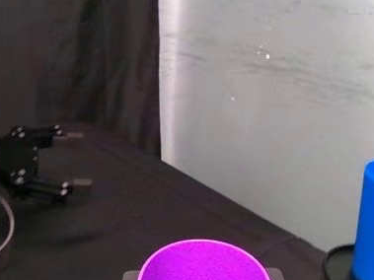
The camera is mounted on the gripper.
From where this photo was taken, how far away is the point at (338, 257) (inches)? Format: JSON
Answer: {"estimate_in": 12.0}
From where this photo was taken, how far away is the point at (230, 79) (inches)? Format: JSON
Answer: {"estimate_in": 37.6}
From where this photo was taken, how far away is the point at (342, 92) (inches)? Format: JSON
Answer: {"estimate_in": 29.3}
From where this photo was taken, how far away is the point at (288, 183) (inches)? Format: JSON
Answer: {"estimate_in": 34.4}
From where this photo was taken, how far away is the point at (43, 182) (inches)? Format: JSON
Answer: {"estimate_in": 14.6}
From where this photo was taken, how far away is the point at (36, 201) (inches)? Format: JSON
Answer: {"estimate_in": 21.1}
